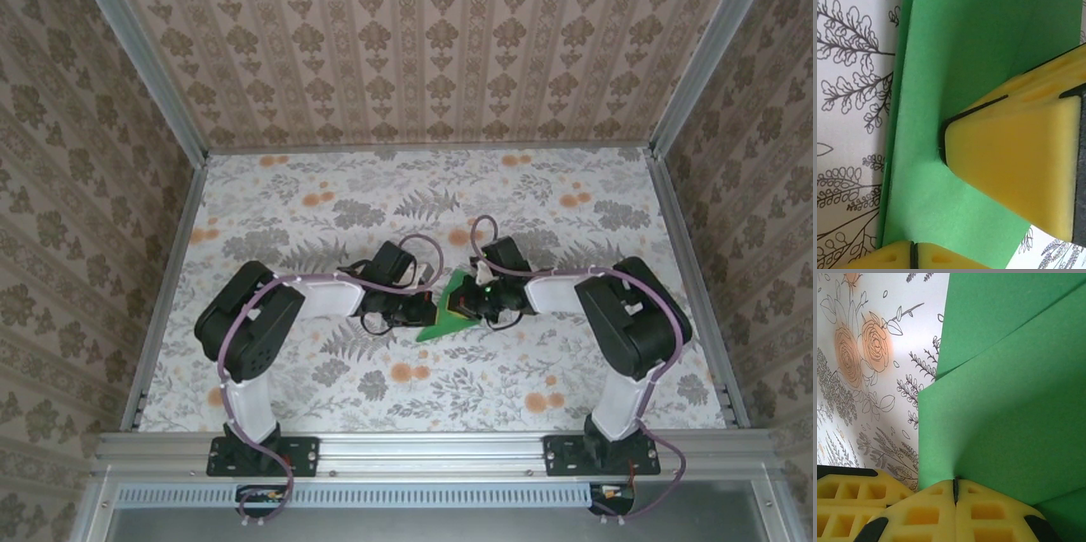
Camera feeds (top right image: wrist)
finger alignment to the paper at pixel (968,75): right 1.7 cm, up 4.9 cm
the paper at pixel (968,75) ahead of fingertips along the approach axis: 2.9 cm
